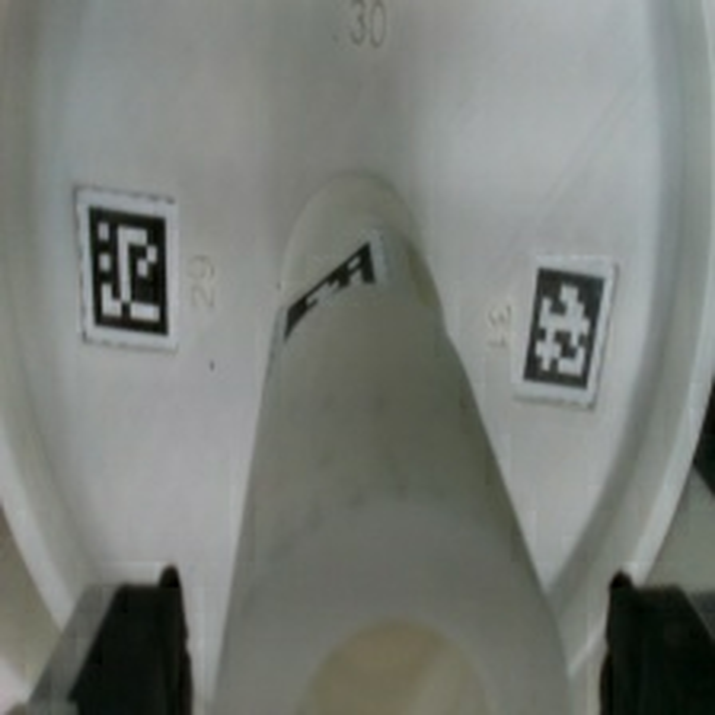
closer: the point at 295,158 or the point at 691,624	The point at 691,624
closer: the point at 592,483 or the point at 451,119	The point at 451,119
depth of the point at 665,528	0.154 m
the point at 550,129 depth estimate	0.140 m
